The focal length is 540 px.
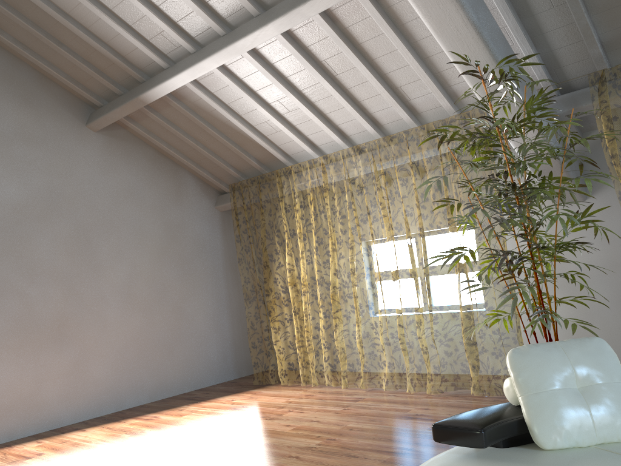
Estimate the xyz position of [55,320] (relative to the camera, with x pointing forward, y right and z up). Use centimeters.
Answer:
(561, -266, -91)

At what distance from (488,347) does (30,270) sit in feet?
31.1

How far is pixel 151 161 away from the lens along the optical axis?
679 centimetres

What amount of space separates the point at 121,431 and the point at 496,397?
135 inches

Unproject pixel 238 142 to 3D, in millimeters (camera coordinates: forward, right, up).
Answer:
(6362, -857, 1072)

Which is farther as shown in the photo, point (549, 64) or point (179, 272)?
point (179, 272)

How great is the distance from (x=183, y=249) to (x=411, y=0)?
453cm

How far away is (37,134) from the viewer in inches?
226

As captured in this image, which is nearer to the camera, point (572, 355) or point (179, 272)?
point (572, 355)

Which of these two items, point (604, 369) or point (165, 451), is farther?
point (165, 451)

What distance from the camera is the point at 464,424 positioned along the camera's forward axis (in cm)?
225

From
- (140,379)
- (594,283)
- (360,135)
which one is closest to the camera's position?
(594,283)

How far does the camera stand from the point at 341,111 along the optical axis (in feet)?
18.0

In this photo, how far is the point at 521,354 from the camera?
238cm

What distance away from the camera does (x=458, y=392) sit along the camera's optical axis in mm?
5032

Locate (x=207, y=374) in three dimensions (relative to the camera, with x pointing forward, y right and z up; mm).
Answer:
(6968, -1332, -1835)

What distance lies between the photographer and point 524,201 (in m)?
3.37

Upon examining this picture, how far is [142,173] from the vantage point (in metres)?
6.67

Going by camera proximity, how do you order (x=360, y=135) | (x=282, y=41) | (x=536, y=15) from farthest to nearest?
(x=360, y=135), (x=282, y=41), (x=536, y=15)

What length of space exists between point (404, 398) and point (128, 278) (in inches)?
135

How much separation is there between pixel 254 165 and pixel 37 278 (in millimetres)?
2715

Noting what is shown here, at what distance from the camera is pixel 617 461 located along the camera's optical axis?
2000 mm

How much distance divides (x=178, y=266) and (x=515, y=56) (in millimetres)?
4640
